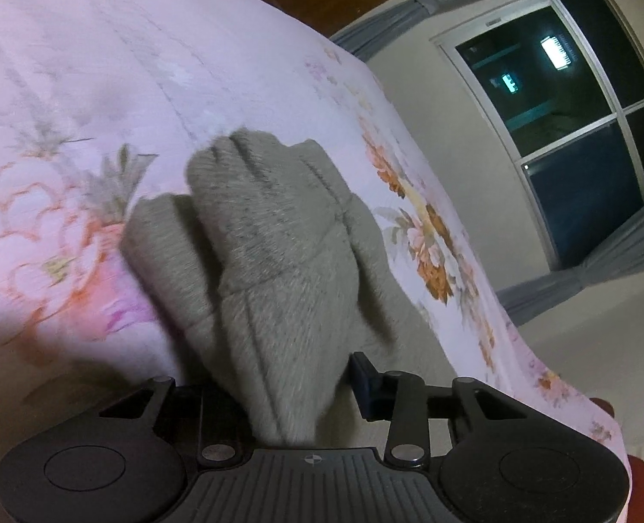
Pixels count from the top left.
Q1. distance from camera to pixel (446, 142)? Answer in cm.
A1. Pixel (446, 142) sits about 169.4 centimeters away.

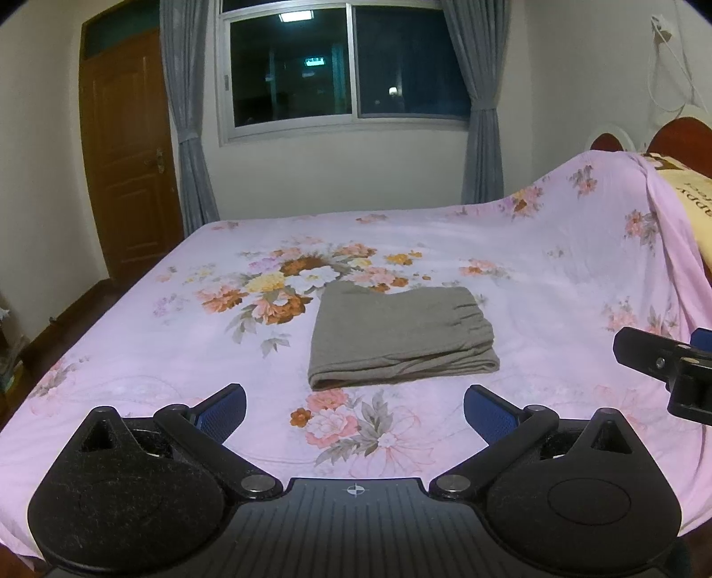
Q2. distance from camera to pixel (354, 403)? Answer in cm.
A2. Pixel (354, 403) sits about 45.4 centimeters away.

